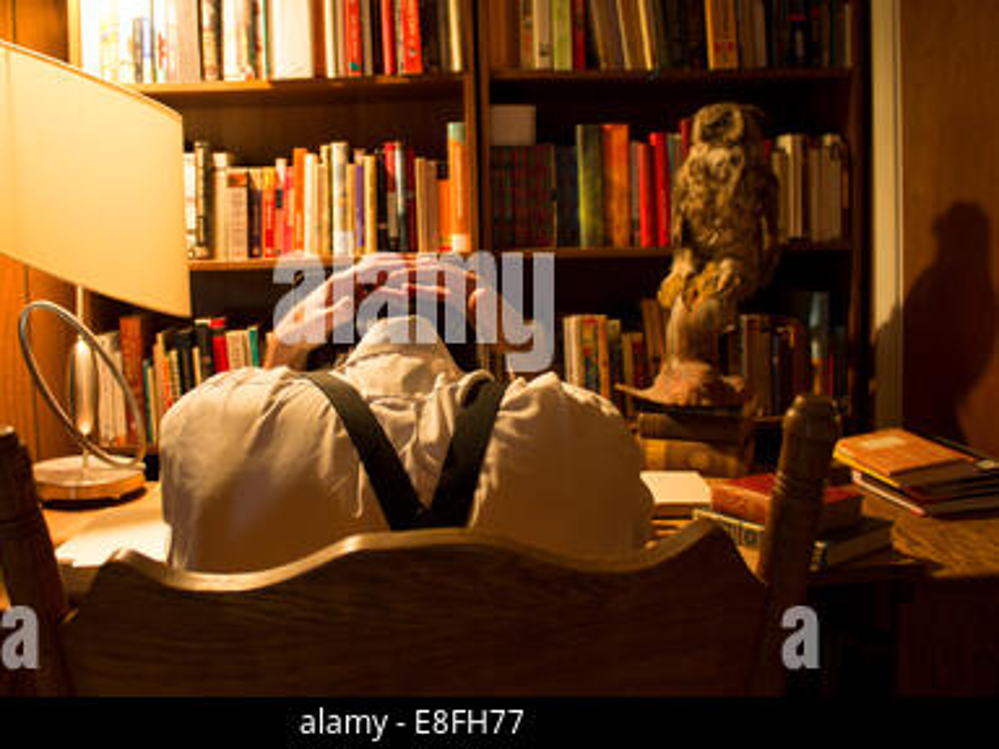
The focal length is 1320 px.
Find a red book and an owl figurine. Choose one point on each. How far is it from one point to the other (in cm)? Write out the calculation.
Red book: at (758, 500), depth ~ 157.4 cm
Owl figurine: at (716, 253), depth ~ 199.6 cm
Gap in the image plane ~ 32.4 cm
Depth gap = 199.6 - 157.4 = 42.2 cm
Straight-line distance = sqrt(gap in the image plane**2 + depth gap**2) = sqrt(32.4**2 + 42.2**2) = 53.2 cm
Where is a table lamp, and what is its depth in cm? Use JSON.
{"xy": [74, 222], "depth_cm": 159.3}
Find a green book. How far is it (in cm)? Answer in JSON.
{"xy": [823, 547], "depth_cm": 149.5}
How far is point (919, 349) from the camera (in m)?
2.253
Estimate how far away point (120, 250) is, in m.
1.631
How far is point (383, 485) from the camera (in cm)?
120.7
